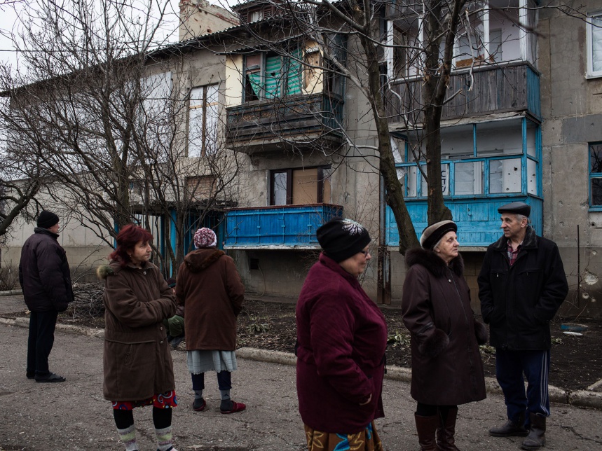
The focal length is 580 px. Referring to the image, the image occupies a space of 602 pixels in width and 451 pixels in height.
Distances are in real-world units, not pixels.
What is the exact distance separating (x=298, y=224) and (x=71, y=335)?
773 centimetres

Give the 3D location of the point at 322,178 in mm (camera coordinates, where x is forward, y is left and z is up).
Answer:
(17887, -672, 1464)

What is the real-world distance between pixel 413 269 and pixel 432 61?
5.06 m

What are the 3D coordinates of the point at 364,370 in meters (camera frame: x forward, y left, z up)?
(3.02, -0.33, -0.76)

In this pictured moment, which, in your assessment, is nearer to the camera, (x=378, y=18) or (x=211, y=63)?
(x=378, y=18)

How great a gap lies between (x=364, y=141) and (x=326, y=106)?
1527 millimetres

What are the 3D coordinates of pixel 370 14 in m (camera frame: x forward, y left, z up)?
(8.25, -0.99, 3.01)

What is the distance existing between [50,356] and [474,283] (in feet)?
33.9

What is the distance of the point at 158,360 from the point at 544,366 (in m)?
3.02

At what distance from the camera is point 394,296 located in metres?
16.3

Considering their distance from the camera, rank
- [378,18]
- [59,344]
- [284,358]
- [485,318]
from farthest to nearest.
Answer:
[378,18]
[59,344]
[284,358]
[485,318]

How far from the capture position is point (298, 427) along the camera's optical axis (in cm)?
511

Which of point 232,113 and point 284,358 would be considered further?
point 232,113

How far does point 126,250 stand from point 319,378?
71.9 inches

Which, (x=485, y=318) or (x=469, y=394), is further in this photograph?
(x=485, y=318)

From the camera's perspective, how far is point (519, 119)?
13.6 meters

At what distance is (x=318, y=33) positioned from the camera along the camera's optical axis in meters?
9.08

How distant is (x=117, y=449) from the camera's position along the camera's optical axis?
4.48 m

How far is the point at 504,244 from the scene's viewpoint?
4980mm

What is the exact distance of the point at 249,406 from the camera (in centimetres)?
579

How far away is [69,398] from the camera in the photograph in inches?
237

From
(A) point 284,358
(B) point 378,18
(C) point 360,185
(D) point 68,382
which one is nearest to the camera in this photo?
(D) point 68,382

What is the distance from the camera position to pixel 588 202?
13611 millimetres
